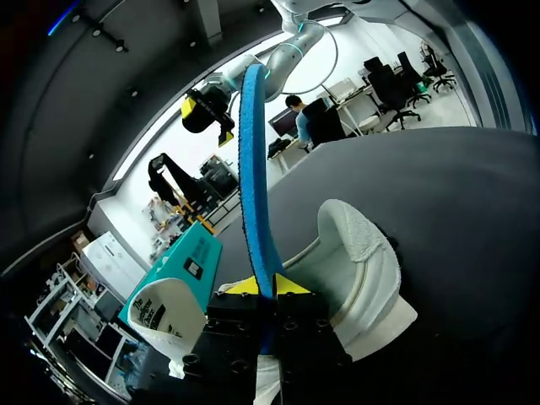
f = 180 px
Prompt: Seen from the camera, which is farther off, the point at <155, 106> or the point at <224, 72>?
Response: point at <155, 106>

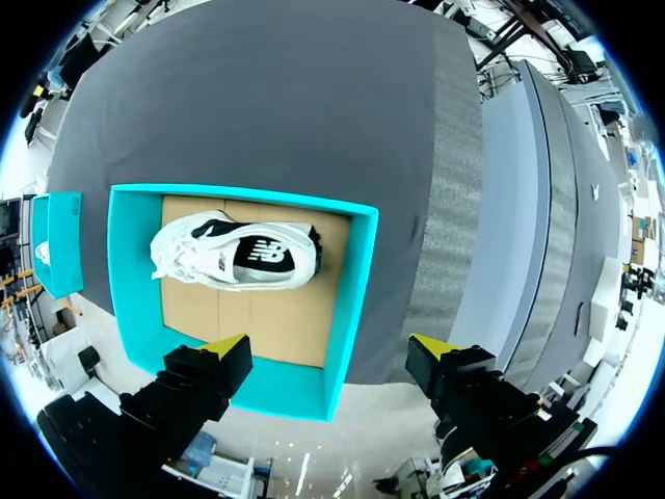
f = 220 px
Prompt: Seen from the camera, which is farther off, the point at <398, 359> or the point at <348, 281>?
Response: point at <398, 359>

